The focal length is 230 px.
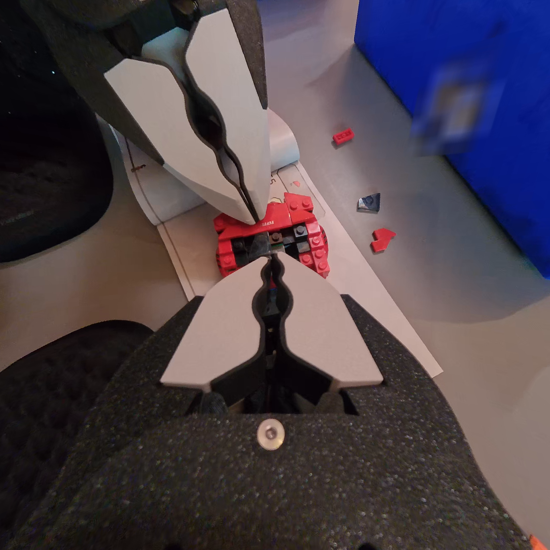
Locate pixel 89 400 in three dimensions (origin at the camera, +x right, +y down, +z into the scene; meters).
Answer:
(-0.108, 0.073, 0.135)

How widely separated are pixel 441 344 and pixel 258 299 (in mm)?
134

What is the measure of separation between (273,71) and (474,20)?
15.6 centimetres

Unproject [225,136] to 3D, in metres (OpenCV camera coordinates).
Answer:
(-0.025, -0.070, 0.117)

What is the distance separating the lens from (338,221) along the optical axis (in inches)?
6.98

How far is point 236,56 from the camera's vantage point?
107 mm

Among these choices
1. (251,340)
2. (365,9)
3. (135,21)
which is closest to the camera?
(251,340)

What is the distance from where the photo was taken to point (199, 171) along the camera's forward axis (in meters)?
0.119

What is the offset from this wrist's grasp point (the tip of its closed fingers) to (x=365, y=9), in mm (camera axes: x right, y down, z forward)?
(77, -213, 50)

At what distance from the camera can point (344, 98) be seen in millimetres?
209

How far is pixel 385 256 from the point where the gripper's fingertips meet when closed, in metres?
0.087

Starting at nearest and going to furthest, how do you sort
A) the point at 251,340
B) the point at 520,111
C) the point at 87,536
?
the point at 87,536 < the point at 251,340 < the point at 520,111

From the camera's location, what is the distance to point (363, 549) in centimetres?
3.9

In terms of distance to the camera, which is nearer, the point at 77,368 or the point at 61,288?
the point at 77,368

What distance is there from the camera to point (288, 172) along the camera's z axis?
19.0 cm

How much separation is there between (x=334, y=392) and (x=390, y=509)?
0.078 ft

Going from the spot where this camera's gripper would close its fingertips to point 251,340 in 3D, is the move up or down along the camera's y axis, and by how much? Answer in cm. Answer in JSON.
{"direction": "down", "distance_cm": 3.1}

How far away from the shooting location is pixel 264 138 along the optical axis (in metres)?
0.120

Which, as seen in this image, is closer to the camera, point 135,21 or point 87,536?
point 87,536

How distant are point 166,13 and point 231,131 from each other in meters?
0.054

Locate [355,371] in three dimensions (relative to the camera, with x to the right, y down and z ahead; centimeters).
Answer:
(2.3, 2.8, 6.7)

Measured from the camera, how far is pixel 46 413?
13.4 cm

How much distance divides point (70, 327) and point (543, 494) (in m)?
0.311

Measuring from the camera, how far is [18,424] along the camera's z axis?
0.133 meters

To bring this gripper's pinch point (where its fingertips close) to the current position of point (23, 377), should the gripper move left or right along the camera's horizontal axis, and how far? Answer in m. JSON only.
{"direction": "left", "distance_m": 0.153}

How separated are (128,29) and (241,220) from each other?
0.093 metres

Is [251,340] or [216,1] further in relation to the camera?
[216,1]
